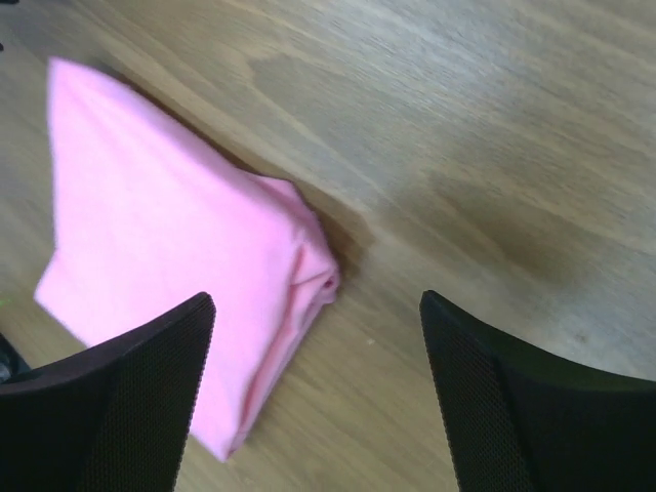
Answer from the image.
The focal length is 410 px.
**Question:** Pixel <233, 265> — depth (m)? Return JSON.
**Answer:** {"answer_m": 0.216}

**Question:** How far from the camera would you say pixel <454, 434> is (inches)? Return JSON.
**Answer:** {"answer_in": 4.5}

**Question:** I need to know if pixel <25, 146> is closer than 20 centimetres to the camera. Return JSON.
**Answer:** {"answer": false}

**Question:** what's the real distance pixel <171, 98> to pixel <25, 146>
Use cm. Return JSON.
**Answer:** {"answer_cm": 19.6}

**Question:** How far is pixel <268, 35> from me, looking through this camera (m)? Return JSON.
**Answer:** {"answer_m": 0.189}

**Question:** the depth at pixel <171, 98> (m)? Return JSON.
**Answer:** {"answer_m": 0.232}

